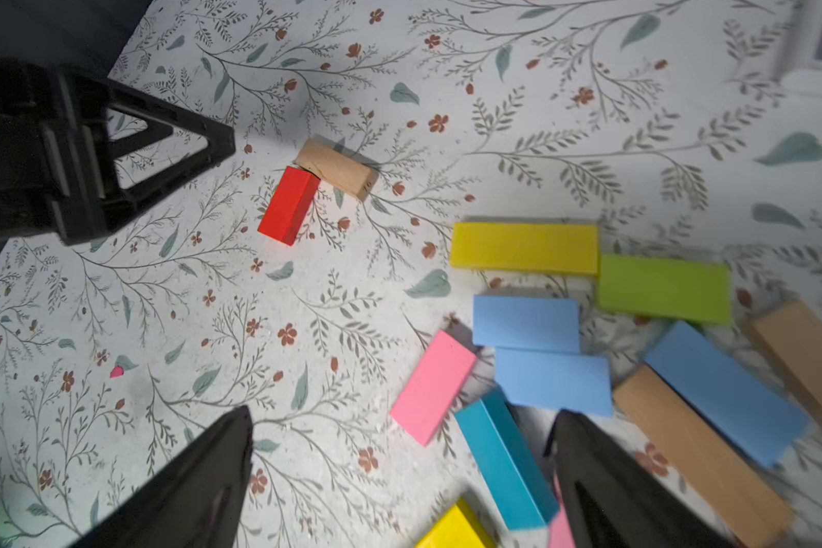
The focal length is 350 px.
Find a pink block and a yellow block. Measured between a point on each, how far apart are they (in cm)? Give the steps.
Pink block: pixel (432, 386), depth ≈ 21.4 cm
Yellow block: pixel (523, 249), depth ≈ 22.1 cm
Offset in the image plane ≈ 9.9 cm
Depth offset = 22.1 - 21.4 = 0.7 cm
Distance = √(offset in the image plane² + depth offset²) = √(9.9² + 0.7²) = 9.9 cm
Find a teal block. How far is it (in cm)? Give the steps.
Position in the image: (505, 464)
Edges: (482, 475), (530, 453)
Size in the image = √((530 - 482)² + (475 - 453)²) = 53 px
True size ≈ 2.9 cm
Distance from the camera = focal length · true size / size in the image = 350 · 2.9 / 53 = 19.2 cm
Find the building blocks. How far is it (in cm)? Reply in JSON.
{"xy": [543, 375], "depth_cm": 19.7}
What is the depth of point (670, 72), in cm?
23.6
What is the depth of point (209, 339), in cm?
29.8
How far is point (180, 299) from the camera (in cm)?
32.2
